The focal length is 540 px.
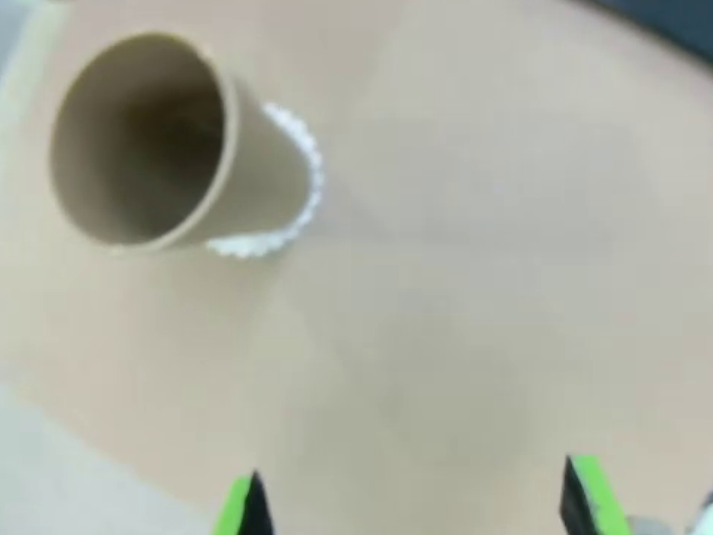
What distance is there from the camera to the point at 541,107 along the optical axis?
1.030ft

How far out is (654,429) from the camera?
1.008 ft

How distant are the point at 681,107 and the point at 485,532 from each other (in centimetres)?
31.3

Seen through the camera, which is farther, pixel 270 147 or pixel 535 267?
pixel 535 267

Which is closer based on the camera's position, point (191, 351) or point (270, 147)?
point (270, 147)

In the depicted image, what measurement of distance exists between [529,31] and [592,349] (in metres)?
0.206

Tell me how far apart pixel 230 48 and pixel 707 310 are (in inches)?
14.33

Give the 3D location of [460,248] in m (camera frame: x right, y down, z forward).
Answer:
(0.063, -0.012, 0.326)

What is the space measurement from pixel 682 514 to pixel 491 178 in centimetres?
27.2

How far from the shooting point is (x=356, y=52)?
13.07 inches

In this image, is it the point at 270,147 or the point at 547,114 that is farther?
the point at 547,114

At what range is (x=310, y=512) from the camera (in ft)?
1.140

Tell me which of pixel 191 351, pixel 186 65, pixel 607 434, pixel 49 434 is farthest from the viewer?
pixel 49 434

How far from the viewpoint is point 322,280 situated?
341 mm

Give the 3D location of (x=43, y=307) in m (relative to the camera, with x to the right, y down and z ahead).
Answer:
(-0.248, 0.028, 0.378)

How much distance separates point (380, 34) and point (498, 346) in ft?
0.697

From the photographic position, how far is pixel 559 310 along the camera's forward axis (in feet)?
1.040

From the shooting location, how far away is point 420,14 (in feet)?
1.063

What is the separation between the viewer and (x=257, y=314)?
34.8cm

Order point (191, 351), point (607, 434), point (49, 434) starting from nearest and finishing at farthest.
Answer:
point (607, 434), point (191, 351), point (49, 434)

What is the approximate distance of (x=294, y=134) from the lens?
0.338m

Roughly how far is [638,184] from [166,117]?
284mm

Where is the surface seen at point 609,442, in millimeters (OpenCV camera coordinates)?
(165, 113, 313)
